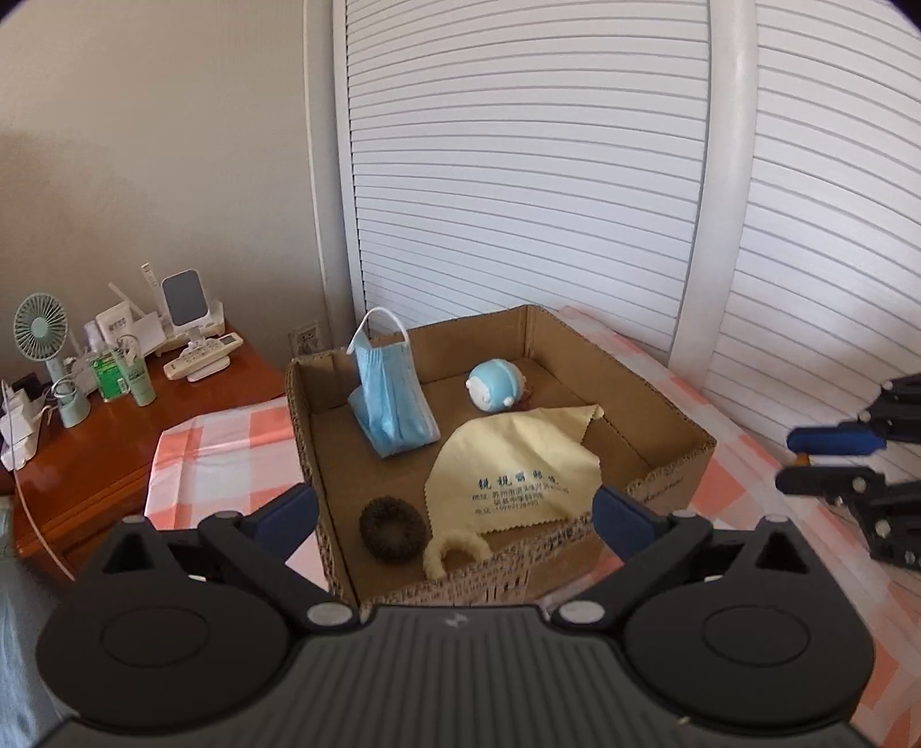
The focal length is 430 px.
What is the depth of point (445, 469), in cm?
31.1
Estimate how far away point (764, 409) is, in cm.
39.9
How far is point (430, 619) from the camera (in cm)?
5.7
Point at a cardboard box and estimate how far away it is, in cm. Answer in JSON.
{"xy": [654, 453], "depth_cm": 31.0}
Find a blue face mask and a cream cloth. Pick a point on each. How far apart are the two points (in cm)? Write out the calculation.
Blue face mask: at (395, 416), depth ≈ 31.9 cm
Cream cloth: at (503, 471), depth ≈ 30.7 cm
Gap in the image plane ≈ 8.9 cm
Depth gap = 31.9 - 30.7 = 1.2 cm
Distance = sqrt(gap in the image plane^2 + depth gap^2) = sqrt(8.9^2 + 1.2^2) = 9.0 cm
